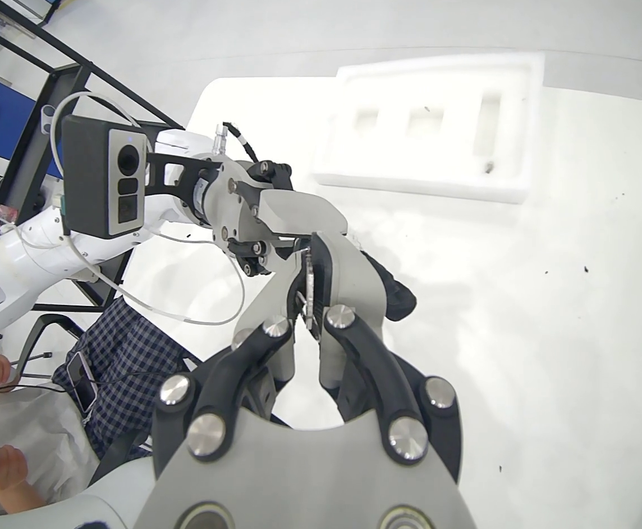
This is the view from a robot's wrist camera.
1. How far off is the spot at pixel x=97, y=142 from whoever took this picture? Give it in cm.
14.0 centimetres.
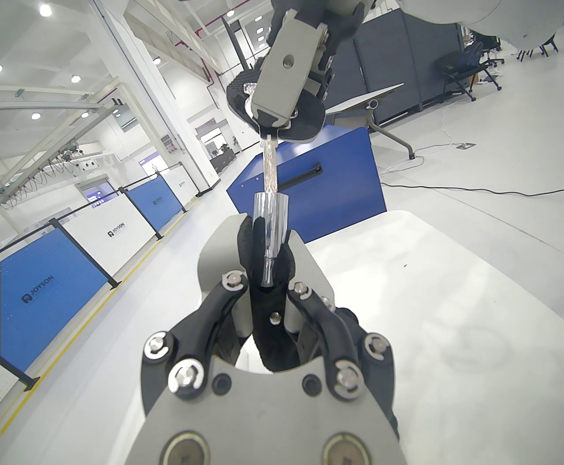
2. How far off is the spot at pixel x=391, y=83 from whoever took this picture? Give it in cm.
319.9 centimetres.
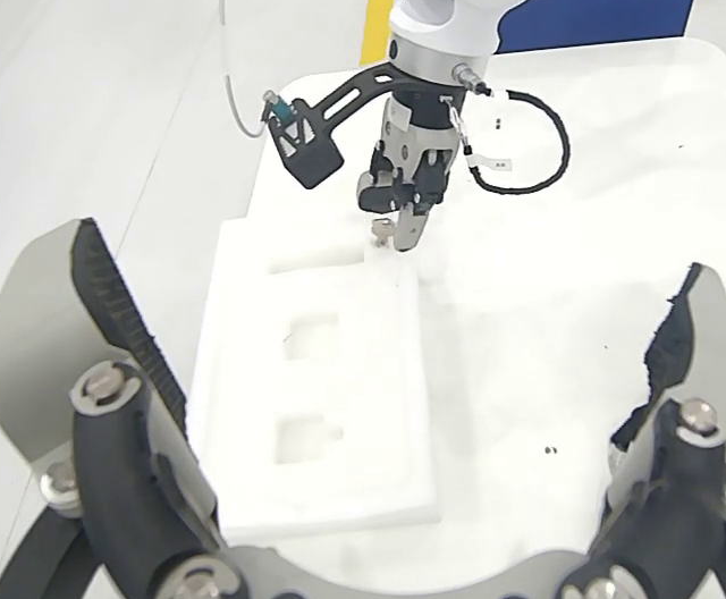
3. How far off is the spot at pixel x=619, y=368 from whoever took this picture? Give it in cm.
45.3 centimetres.
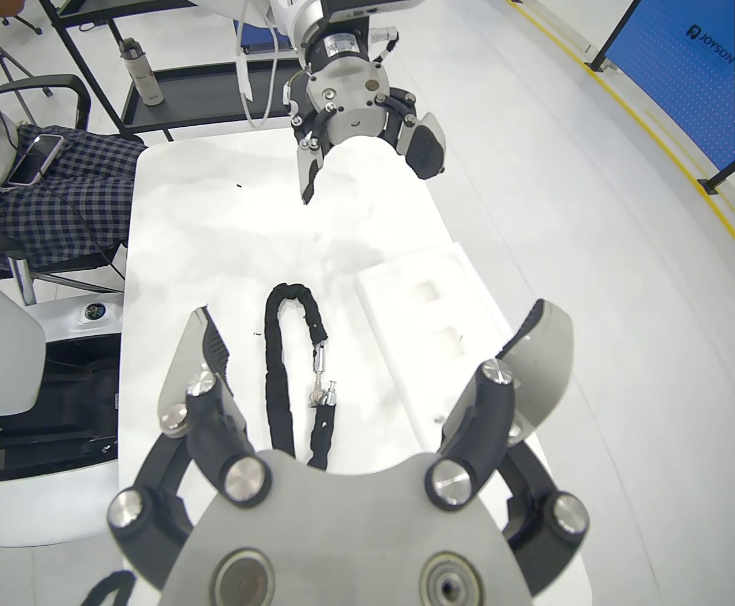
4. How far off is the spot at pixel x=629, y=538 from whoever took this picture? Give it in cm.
84.1 centimetres.
